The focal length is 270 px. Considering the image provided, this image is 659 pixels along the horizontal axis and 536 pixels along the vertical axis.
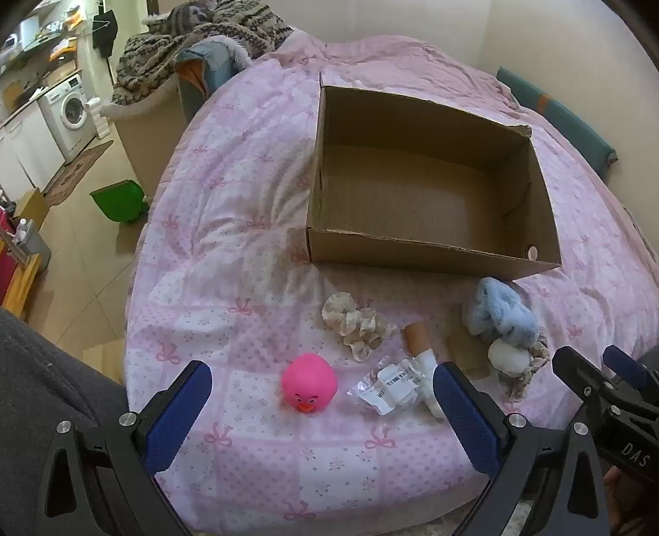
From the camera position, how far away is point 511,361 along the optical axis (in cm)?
18.4

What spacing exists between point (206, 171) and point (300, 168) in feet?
0.461

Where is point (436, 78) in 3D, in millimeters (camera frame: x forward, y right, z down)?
(959, 510, -914)

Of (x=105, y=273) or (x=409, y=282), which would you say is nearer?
(x=409, y=282)

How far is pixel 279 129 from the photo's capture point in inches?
17.55

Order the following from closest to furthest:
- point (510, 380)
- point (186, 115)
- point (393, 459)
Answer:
1. point (393, 459)
2. point (510, 380)
3. point (186, 115)

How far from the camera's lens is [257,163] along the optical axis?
1.229ft

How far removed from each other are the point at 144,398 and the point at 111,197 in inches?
41.31

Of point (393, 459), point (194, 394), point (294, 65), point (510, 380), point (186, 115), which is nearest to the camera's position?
point (194, 394)

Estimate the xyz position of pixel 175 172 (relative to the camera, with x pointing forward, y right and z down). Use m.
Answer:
(0.329, -0.226, -0.145)

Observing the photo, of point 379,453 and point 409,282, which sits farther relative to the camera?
point 409,282

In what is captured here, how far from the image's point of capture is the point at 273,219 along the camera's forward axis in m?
0.327

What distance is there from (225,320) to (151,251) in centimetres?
15.1

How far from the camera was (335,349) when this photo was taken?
23.3 centimetres

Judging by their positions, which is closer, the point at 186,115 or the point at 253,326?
the point at 253,326

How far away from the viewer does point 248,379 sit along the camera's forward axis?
0.689ft

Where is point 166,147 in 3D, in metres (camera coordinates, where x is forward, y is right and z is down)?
(0.669, -0.513, -0.394)

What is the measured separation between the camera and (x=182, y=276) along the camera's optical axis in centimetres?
26.3

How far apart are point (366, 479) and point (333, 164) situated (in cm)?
35.0

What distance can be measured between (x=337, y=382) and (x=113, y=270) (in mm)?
1074

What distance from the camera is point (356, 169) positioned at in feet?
1.103

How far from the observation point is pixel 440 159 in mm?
346

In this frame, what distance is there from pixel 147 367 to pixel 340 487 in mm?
191
